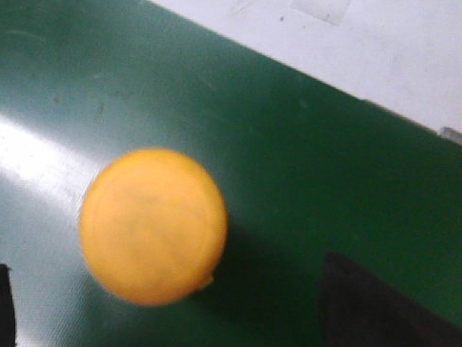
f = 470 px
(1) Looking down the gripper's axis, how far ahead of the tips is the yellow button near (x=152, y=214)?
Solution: I'd say 0.5 cm.
